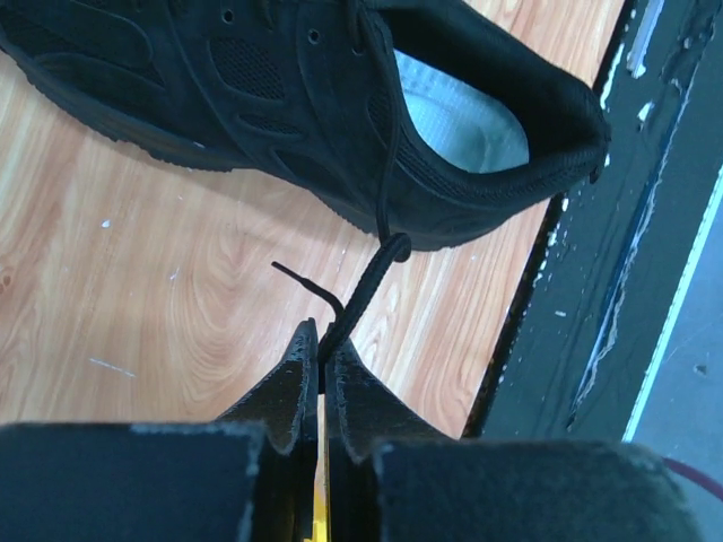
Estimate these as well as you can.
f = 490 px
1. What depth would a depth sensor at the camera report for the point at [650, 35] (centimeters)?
Roughly 33 centimetres from the viewpoint.
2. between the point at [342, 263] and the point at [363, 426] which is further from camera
The point at [342, 263].
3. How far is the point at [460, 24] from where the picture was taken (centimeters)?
Around 18 centimetres.
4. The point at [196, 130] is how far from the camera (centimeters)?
The point at [196, 130] sits about 19 centimetres away.
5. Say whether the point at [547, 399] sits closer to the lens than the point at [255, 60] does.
No.
